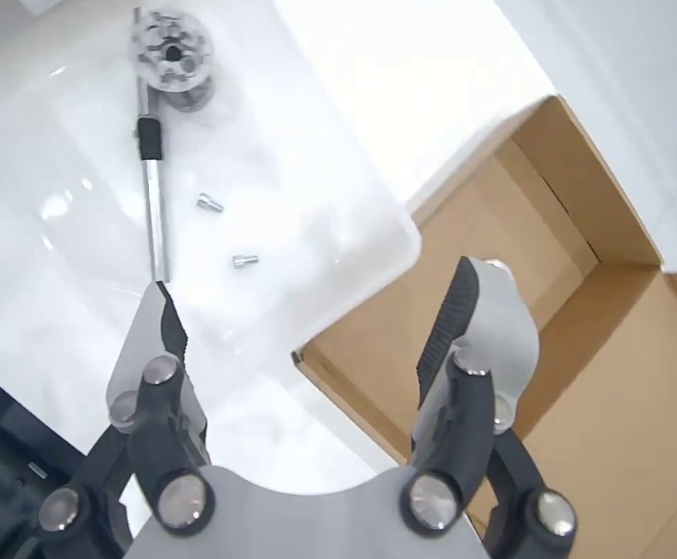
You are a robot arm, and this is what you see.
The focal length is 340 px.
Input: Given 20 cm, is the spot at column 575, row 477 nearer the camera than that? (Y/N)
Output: N
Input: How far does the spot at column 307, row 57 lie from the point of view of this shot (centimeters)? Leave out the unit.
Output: 29.3
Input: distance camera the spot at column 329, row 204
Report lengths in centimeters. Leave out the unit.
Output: 31.5
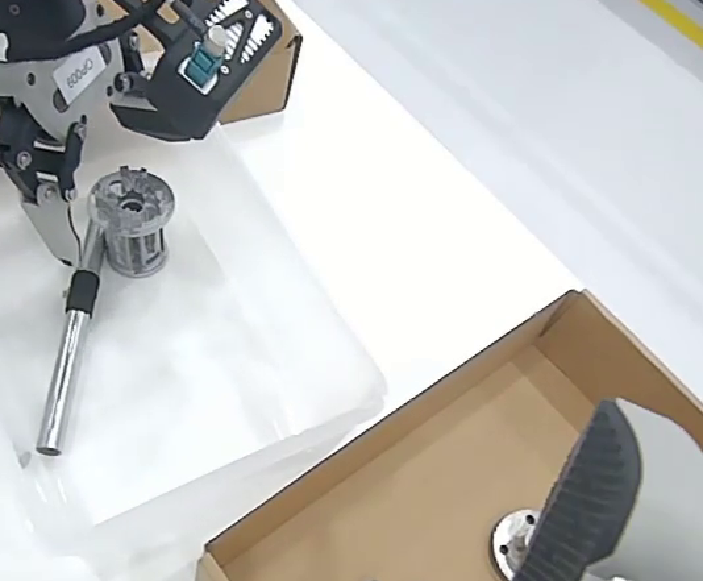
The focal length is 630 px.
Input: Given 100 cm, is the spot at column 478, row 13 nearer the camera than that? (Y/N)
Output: N
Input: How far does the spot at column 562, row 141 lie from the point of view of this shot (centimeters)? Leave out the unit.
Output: 162.6
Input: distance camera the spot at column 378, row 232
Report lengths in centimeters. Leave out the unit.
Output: 52.4
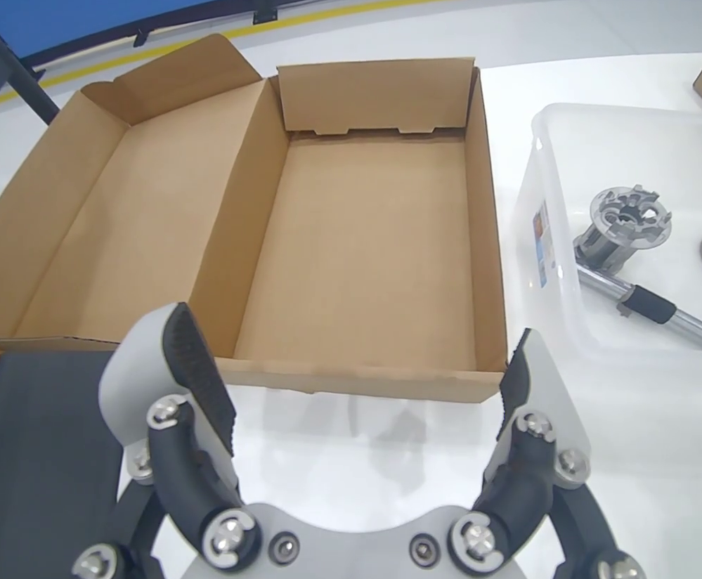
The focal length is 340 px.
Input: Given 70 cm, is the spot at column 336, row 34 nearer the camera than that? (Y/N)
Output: N
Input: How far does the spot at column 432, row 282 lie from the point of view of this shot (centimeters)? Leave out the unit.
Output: 30.6
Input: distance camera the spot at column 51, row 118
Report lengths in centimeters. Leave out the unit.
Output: 37.6
